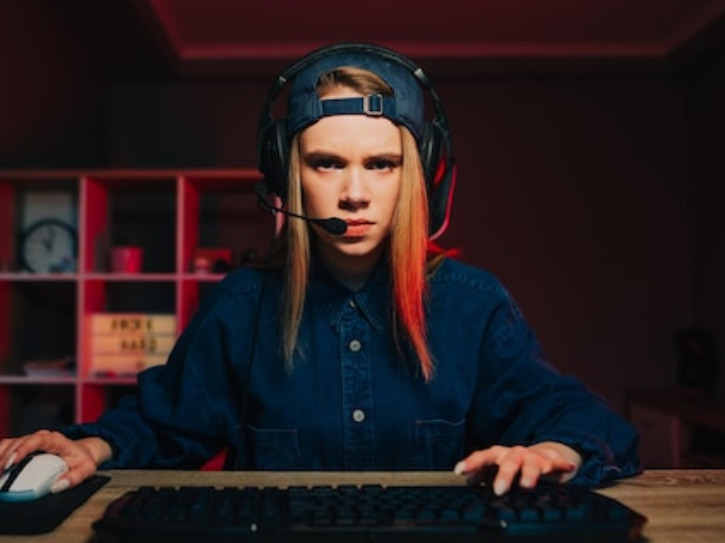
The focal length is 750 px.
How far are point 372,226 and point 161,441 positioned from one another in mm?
463

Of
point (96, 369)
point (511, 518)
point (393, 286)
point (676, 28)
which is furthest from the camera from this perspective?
point (676, 28)

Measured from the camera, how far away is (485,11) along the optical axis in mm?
3874

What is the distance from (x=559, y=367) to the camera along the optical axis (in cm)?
468

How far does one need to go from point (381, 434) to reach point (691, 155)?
13.5 ft

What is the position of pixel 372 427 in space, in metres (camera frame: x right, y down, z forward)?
(0.01, 0.24, 1.15)

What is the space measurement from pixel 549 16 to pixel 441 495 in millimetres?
3692

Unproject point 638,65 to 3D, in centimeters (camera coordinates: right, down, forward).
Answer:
(161, -120, 452)

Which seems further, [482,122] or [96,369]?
[482,122]

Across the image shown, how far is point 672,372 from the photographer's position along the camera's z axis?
4.70 m

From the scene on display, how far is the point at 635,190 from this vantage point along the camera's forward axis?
472 centimetres

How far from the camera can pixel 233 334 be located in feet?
3.98

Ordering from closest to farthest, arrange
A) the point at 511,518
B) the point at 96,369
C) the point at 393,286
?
the point at 511,518 → the point at 393,286 → the point at 96,369

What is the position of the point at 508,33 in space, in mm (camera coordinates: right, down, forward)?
(796, -1309, 4200)

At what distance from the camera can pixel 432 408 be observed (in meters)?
1.17

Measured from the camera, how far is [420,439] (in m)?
1.16

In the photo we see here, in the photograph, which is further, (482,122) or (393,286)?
(482,122)

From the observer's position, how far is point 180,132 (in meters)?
4.63

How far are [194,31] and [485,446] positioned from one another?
3.47 metres

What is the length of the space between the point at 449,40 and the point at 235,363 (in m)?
3.50

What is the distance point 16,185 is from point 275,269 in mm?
1993

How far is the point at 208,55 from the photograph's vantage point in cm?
437

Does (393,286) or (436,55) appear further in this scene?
(436,55)
